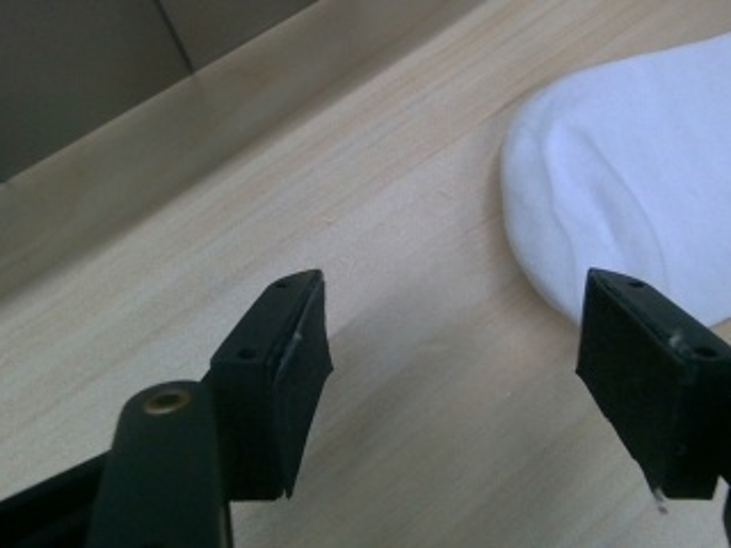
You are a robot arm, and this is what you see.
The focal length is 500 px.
The actual distance between point 339,480 and point 627,160 is close to 12.6 centimeters.
A straight line from point 336,466 to point 702,211 would be 13.2 centimeters long.
The camera is separated from point 627,160 by 14.8 centimeters.
Point 336,466 is at a depth of 12.7 centimeters.
distance from point 304,101 to point 489,355 is roughly 9.2 centimeters
